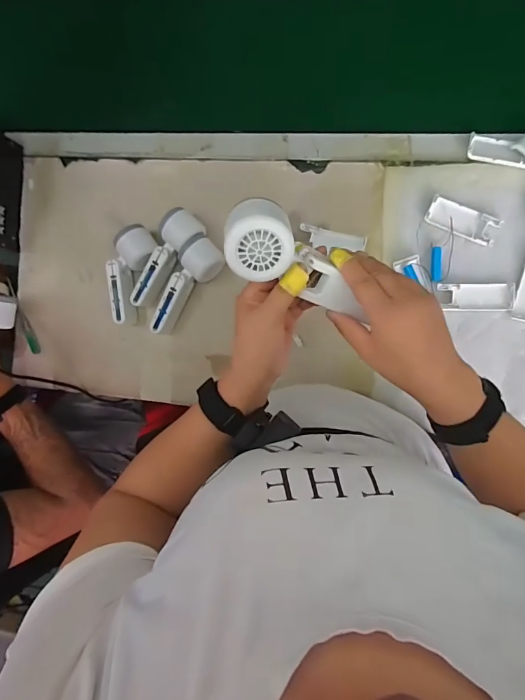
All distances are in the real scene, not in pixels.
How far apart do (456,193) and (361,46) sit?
422mm

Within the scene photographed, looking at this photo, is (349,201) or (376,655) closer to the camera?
(376,655)

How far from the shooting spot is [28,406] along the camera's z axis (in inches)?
25.42

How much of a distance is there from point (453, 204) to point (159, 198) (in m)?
0.455

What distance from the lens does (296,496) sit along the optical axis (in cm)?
27.3

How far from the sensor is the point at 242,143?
0.642 metres

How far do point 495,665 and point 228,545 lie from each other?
0.489 ft

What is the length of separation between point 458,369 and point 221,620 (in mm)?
264

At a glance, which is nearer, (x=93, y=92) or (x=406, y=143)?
(x=406, y=143)

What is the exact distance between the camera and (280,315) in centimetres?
36.0

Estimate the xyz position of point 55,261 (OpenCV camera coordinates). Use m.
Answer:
(-0.348, -0.149, 0.703)

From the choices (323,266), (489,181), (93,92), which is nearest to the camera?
(323,266)

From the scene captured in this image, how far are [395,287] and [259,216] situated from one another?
0.128 metres

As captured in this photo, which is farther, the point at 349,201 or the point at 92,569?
the point at 349,201

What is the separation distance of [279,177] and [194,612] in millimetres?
584

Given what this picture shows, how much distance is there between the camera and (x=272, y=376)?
39.6 centimetres

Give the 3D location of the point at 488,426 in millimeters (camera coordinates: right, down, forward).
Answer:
(193, 65, 340)

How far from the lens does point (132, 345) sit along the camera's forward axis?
69.2cm

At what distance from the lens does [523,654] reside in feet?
0.652

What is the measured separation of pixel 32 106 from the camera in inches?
33.56

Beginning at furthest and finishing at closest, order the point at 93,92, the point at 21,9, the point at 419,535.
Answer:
the point at 93,92
the point at 21,9
the point at 419,535

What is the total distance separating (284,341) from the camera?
0.381 metres

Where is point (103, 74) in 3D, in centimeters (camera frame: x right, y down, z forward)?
(-34.4, -59.5, 89.9)
